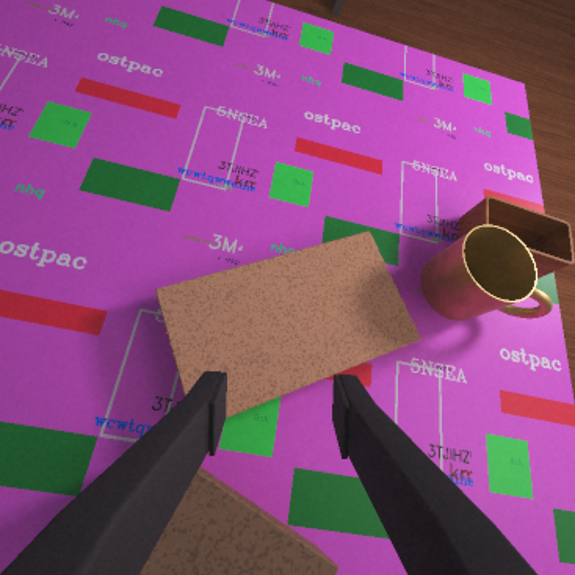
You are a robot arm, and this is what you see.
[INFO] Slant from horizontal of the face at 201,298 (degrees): 0
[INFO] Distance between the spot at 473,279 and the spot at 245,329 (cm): 19
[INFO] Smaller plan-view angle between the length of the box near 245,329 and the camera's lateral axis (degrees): 21
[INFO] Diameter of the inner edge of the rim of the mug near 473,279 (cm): 7
